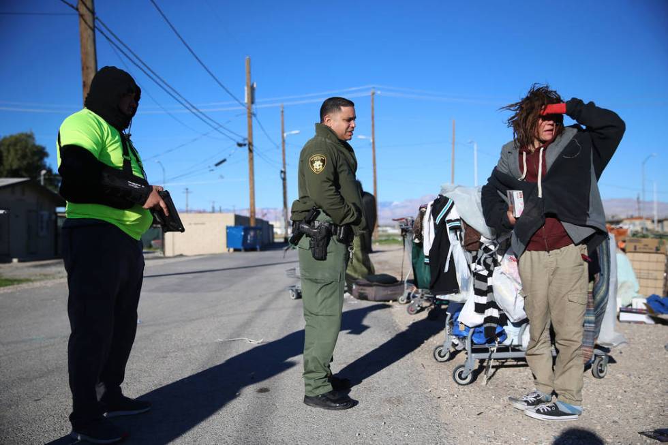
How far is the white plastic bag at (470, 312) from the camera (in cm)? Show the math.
Endpoints: (473, 292), (473, 327)
Actual size ~ 29.7 cm
Apparent size = 327 - 292 = 35 px
Focal length ~ 480 px
Depth = focal length * actual size / apparent size = 480 * 29.7 / 35 = 407.3 cm
